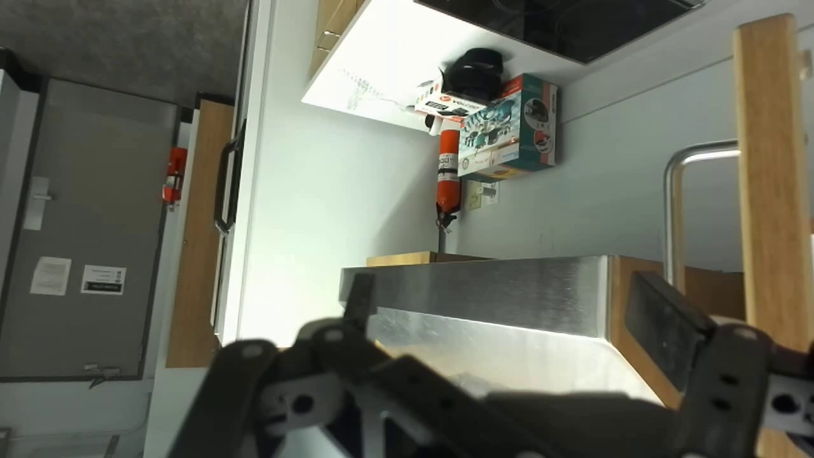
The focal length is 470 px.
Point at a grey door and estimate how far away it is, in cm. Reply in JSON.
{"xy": [109, 210], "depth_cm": 392.2}
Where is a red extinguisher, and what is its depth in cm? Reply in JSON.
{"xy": [449, 185], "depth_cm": 172.2}
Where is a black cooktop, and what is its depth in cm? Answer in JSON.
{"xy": [559, 26], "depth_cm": 104.3}
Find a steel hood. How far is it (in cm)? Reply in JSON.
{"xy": [470, 287], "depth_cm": 59.8}
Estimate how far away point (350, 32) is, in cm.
114.9
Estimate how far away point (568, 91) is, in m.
1.334
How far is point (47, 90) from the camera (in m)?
3.864
